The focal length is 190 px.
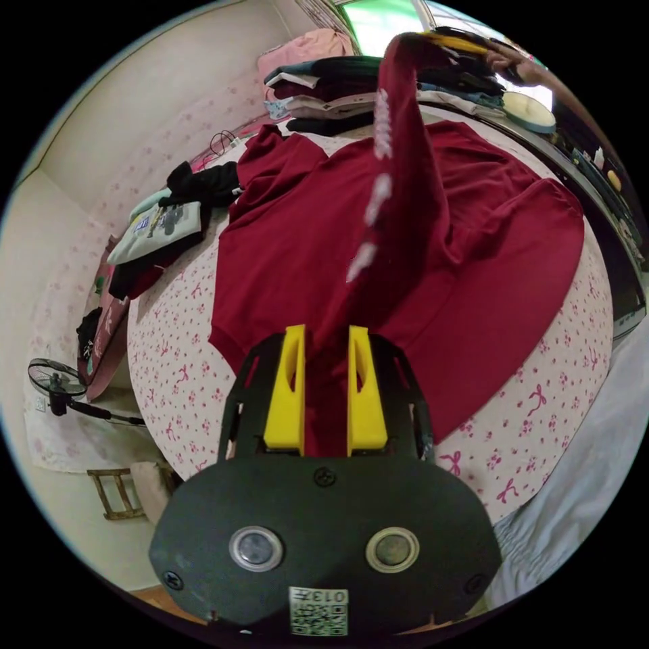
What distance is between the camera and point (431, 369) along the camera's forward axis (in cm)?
16.1

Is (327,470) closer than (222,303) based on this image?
Yes

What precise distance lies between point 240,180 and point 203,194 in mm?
87

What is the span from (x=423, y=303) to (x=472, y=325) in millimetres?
58

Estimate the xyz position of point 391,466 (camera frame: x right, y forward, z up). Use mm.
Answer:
(20, 47, -42)

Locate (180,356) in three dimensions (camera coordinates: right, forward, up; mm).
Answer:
(-241, 258, -46)

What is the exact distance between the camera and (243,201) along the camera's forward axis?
28.6 centimetres

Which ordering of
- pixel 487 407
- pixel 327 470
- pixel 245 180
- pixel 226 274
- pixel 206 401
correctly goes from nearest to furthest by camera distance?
1. pixel 327 470
2. pixel 487 407
3. pixel 206 401
4. pixel 226 274
5. pixel 245 180

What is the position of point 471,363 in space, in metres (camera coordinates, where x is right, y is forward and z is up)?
(0.140, 0.150, -0.033)

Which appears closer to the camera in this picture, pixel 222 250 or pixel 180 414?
pixel 180 414

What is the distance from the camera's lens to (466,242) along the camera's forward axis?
0.570 feet

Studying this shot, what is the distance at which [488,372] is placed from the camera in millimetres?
142

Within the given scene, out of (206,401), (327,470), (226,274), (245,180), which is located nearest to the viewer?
(327,470)

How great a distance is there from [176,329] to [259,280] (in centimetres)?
19.5

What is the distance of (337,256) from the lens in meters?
0.224

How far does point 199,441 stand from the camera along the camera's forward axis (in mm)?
205

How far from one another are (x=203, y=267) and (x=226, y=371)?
8.58 inches

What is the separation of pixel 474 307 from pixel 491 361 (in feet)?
0.193

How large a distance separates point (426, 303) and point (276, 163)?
1.307 feet

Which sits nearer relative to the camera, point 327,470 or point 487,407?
point 327,470

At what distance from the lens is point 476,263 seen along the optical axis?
174 mm

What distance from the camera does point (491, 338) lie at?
150mm

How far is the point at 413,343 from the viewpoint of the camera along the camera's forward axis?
172mm
